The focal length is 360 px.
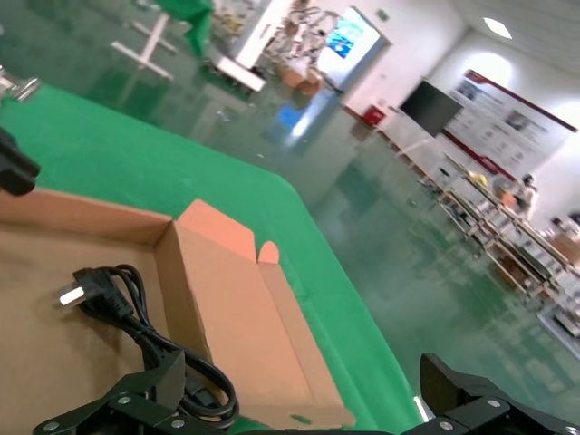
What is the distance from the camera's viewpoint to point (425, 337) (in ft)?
7.955

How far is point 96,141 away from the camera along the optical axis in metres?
0.567

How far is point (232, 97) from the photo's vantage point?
409.1 centimetres

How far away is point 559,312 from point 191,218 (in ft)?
16.909

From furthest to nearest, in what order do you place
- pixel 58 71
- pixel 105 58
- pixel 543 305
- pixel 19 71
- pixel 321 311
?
pixel 543 305
pixel 105 58
pixel 58 71
pixel 19 71
pixel 321 311

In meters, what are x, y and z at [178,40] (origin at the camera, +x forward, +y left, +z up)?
(4.540, 1.467, 2.310)

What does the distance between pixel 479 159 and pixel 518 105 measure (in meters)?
1.152

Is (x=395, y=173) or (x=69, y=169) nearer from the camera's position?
(x=69, y=169)

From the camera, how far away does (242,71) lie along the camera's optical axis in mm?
4311

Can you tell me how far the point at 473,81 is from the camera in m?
6.886

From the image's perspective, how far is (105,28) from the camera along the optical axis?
3.537 meters

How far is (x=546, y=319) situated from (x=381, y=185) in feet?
8.390

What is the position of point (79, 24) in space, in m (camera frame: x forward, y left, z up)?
(3.267, 1.979, 1.821)

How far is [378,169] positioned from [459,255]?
1706 millimetres

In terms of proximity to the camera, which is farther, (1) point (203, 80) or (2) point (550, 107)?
(2) point (550, 107)

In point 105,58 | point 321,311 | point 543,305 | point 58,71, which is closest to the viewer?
point 321,311

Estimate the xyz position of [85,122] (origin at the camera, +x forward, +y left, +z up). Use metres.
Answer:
(0.585, 0.343, 0.161)

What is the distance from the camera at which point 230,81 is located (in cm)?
440.9

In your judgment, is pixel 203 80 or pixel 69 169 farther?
pixel 203 80

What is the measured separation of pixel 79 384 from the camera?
0.300 meters

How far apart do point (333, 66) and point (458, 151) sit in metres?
2.900

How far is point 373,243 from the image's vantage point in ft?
10.485

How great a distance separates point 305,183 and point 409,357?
5.957ft
